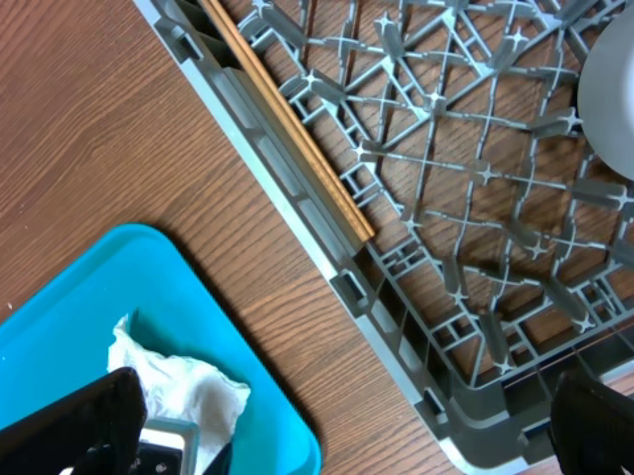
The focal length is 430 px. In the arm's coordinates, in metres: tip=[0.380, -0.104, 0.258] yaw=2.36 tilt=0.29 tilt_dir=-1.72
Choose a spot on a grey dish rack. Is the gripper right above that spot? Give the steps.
Grey dish rack: pixel (480, 407)
Spot straight below the gripper: (404, 218)
Offset right in the image ≈ 0.064 m
Offset up in the image ≈ -0.134 m
Image right, in the arm's axes = (cos(yaw), sin(yaw)) = (cos(2.36), sin(2.36)) = (-0.710, 0.704)
Image up, in the arm's axes = (-sin(yaw), cos(yaw)) = (-0.704, -0.710)
Move = offset right × image right + offset up × image up = 0.064 × (-0.710, 0.704) + (-0.134) × (-0.704, -0.710) = (0.049, 0.140) m
New position = tip + move = (0.380, -0.104) + (0.049, 0.140) = (0.429, 0.036) m
Length of the move = √(0.049² + 0.140²) = 0.148 m
Lined up (within 0.02 m)? 0.148 ≥ 0.02, so no
